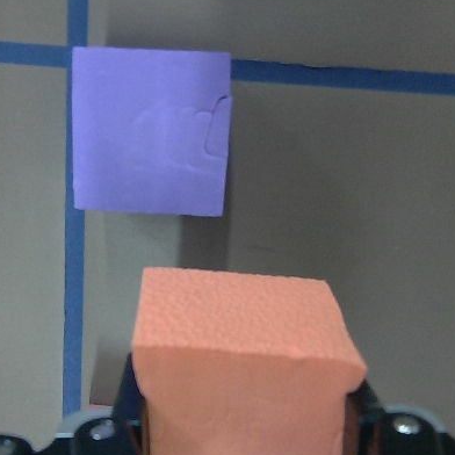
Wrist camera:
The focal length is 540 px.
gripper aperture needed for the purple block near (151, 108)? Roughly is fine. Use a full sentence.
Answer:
Edge to edge, the purple block near (151, 108) spans 61 mm.
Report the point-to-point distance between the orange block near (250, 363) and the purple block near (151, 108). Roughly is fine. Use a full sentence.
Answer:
In the real scene, the orange block near (250, 363) and the purple block near (151, 108) are separated by 116 mm, point to point.
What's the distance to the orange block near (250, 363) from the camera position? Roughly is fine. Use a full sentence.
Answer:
The orange block near (250, 363) sits 134 mm from the camera.
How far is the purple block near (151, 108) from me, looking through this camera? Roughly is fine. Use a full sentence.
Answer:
The camera sees the purple block near (151, 108) at a depth of 209 mm.
